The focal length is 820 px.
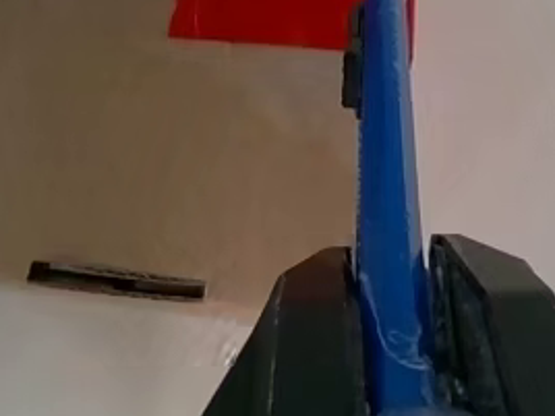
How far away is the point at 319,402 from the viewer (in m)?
0.064

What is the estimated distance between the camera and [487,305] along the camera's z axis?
73 mm

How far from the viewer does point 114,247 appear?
140 millimetres

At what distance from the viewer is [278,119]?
5.57 inches

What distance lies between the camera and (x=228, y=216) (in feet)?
0.455

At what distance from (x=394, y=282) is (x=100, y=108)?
83 mm

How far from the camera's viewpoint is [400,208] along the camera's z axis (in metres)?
0.086

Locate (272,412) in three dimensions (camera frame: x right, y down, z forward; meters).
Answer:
(0.000, 0.016, 0.063)

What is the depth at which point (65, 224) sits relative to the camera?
0.466 ft

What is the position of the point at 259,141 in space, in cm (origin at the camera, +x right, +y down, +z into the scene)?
(-0.3, -1.1, 14.1)

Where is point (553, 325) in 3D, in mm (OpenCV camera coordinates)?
(24, 10, 70)

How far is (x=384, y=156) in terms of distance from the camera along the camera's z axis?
91 millimetres

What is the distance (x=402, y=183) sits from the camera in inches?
3.49
